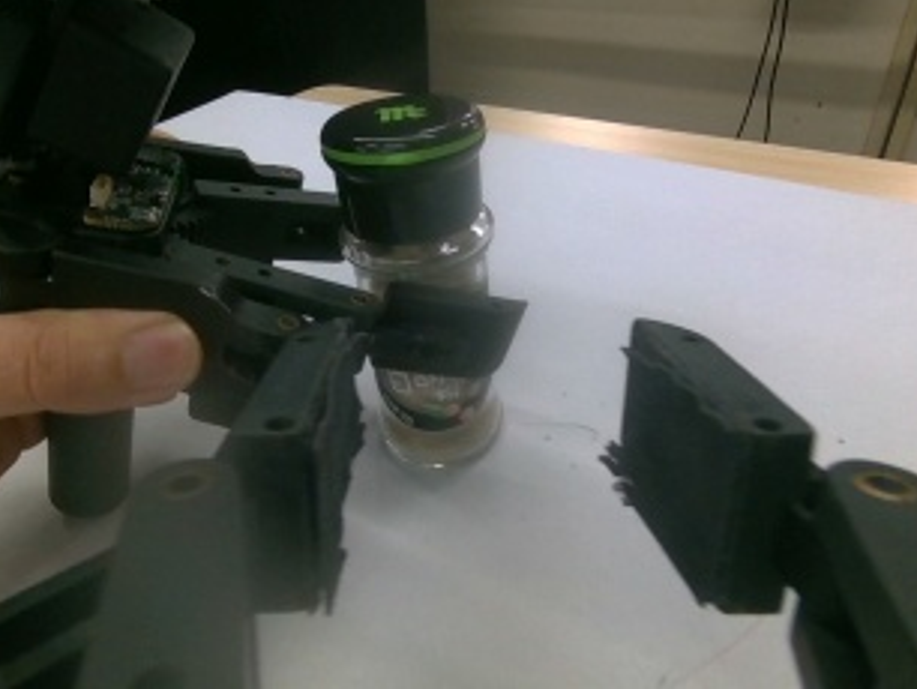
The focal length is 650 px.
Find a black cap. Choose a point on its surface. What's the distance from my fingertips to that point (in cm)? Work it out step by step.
Where the fingertips would meet: pixel (485, 366), depth: about 11.2 cm
Black cap: pixel (400, 142), depth: about 14.8 cm
Forward = object depth - fingertip depth = 14.8 - 11.2 = 3.6 cm
Right of the fingertips: about -1.6 cm
Down from the fingertips: about -4.9 cm
Straight-line distance = sqrt(forward^2 + right^2 + down^2) = sqrt(3.6^2 + (-1.6)^2 + (-4.9)^2) = 6.3 cm
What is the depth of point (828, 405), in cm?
21.4
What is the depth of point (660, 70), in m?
1.385
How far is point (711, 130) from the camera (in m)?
1.399
